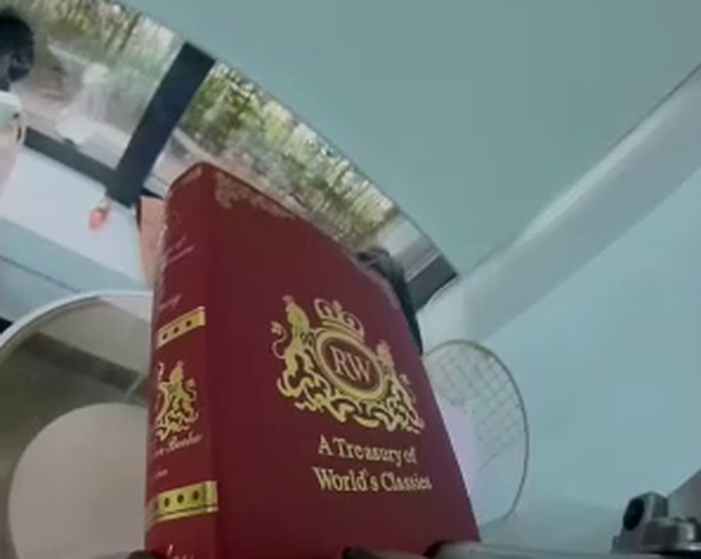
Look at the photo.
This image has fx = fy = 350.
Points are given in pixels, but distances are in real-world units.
As the crow flies, point (x=76, y=435) to point (x=64, y=413) is 2 inches.
The distance between the lens and point (x=437, y=149) is 34 inches.
The camera sees point (x=64, y=413) at a depth of 18 inches.
In camera coordinates, point (x=76, y=435) has a depth of 18 inches.
